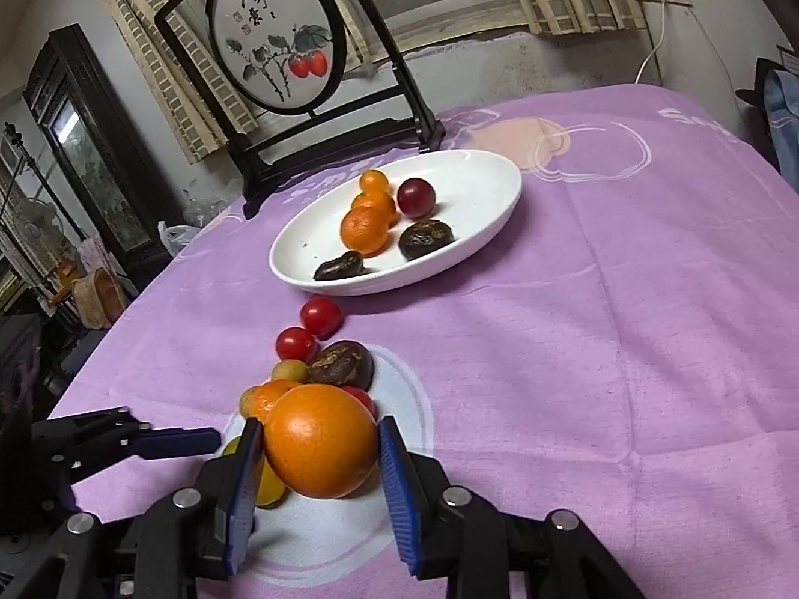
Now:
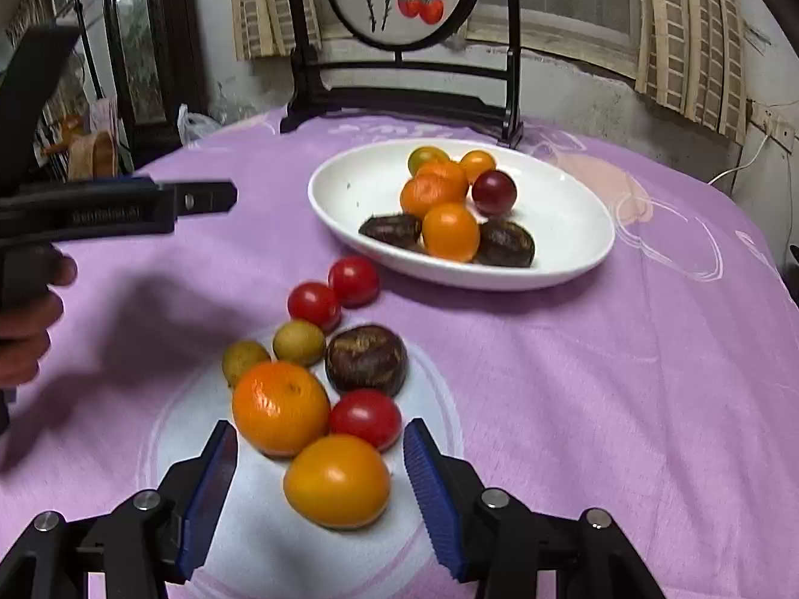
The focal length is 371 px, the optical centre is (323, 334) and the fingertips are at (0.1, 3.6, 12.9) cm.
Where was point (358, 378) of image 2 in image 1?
[332, 382]
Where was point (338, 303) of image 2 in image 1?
[312, 338]
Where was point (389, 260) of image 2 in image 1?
[342, 289]
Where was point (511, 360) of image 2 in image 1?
[455, 325]
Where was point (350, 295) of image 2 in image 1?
[321, 329]
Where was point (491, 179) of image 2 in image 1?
[408, 189]
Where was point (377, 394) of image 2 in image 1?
[351, 387]
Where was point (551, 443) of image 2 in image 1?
[502, 374]
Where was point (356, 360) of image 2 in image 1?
[328, 371]
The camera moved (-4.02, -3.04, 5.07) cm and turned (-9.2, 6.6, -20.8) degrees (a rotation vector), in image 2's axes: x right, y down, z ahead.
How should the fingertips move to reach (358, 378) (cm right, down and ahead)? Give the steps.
In image 1: (332, 382)
Lens distortion: small
With the camera's turn undone = (332, 382) rotated by (9.2, -6.6, 20.8) degrees = (283, 316)
Shift in x = 283 − 358 = -75 px
Pixels from centre = 283 − 323 = -40 px
Depth = (focal length × move right − pixels from centre × move ahead) ÷ shift = (371 × (-4.02) − (-40) × 5.07) ÷ (-75) = (-1491.42 − (-202.8)) ÷ (-75) = -1288.62 ÷ (-75) = 17.2 cm
Right of the camera = (x − centre x) × depth ÷ focal length = (358 − 323) × 17.2 ÷ 371 = 1.6 cm
Down from the camera = (y − centre y) × depth ÷ focal length = (378 − 334) × 17.2 ÷ 371 = 2.0 cm
From the fingertips = (right, down, depth) − fingertips = (1.6, 2.0, 17.2) − (0.1, 3.6, 12.9) = (1.5, -1.6, 4.3) cm
Would the fingertips close on that exact spot? no
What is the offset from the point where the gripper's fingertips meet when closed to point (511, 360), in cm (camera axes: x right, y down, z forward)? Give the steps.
In image 1: (455, 325)
Lens distortion: too large to triangulate
Estimated depth ≈ 18.3 cm
Right of the camera ≈ 10.3 cm
Down from the camera ≈ 1.4 cm
From the fingertips = (right, down, depth) − fingertips = (10.3, 1.4, 18.3) − (0.1, 3.6, 12.9) = (10.2, -2.2, 5.4) cm
Would the fingertips close on that exact spot? no
